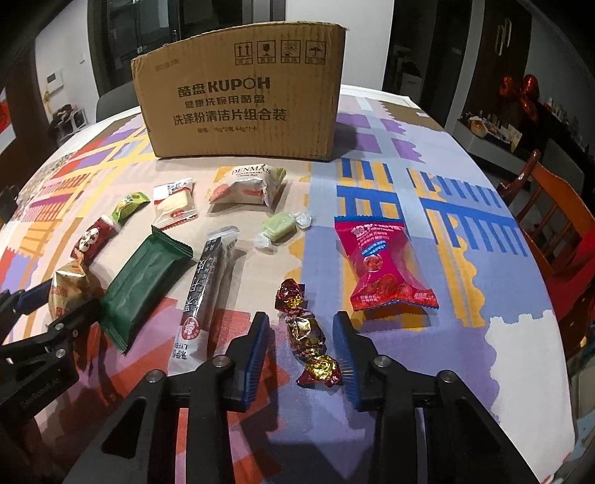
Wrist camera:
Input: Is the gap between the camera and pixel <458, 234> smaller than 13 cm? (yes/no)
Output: no
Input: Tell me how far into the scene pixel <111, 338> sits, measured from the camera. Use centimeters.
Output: approx. 11.4 cm
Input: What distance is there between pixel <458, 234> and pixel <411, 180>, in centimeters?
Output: approx. 8.5 cm
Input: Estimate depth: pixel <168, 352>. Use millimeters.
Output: approx. 119 mm
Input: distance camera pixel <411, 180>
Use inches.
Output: approx. 9.1 in
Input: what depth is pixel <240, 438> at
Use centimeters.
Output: approx. 9.3 cm
